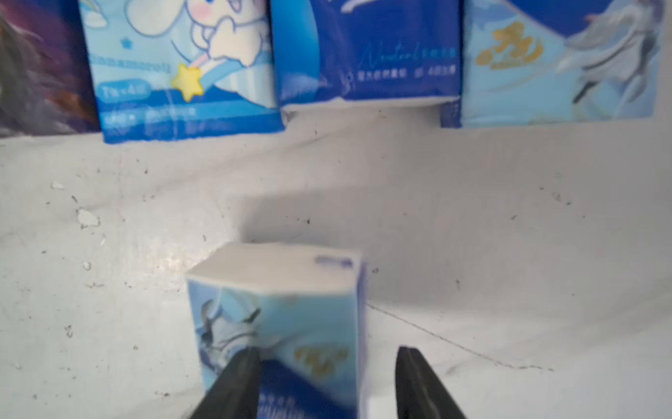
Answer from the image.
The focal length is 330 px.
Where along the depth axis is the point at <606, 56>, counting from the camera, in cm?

About 8cm

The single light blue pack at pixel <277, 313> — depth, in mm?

About 91mm

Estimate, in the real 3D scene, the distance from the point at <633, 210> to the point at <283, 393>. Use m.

About 0.14m

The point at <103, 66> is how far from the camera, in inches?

About 3in

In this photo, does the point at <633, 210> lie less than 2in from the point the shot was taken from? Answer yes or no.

No

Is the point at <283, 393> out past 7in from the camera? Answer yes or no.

No

